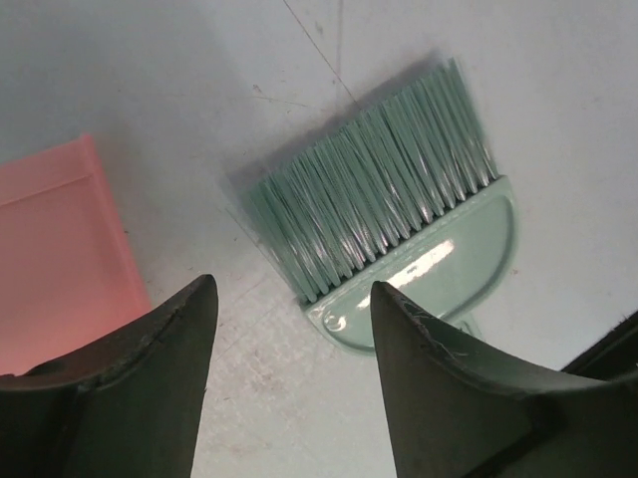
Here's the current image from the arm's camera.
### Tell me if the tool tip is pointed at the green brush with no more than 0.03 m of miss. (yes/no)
no

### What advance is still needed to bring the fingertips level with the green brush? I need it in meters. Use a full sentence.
Along the tool axis, the green brush sits beyond the tool tip by 0.066 m.

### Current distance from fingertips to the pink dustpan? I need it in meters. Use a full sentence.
The pink dustpan is located 0.129 m from the end effector's fingertips.

